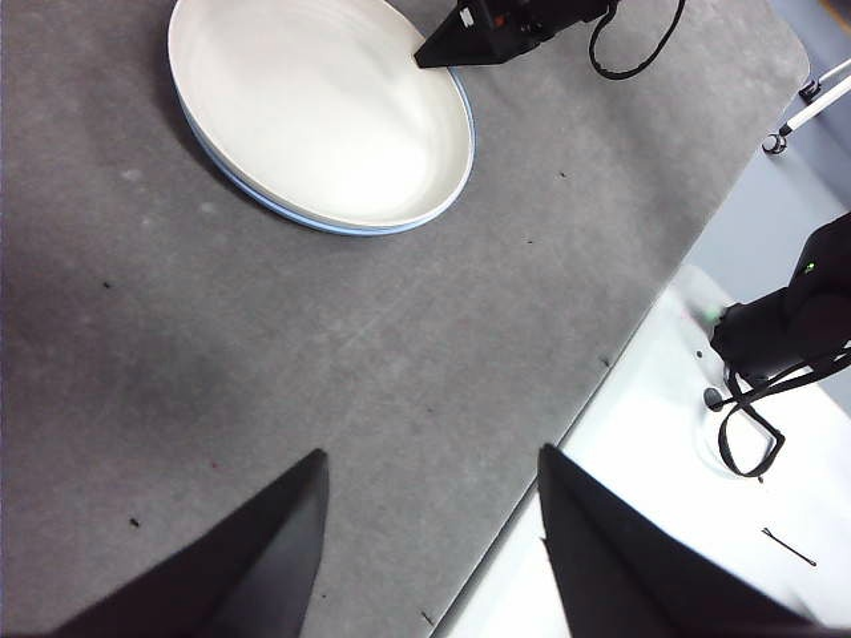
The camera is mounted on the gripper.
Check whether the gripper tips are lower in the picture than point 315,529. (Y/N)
N.

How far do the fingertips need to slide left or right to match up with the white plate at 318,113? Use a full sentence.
Seen from the wrist camera, the white plate at 318,113 is offset from the fingertips by 8.0 cm left.

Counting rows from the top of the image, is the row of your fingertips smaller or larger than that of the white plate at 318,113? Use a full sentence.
The row number is larger for the fingertips.

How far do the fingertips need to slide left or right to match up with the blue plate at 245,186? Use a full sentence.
Seen from the wrist camera, the blue plate at 245,186 is offset from the fingertips by 11.3 cm left.

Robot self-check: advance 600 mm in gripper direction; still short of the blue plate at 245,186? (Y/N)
N.

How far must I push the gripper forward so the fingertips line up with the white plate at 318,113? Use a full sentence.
To be level with the white plate at 318,113, the gripper must still advance 32.8 cm.

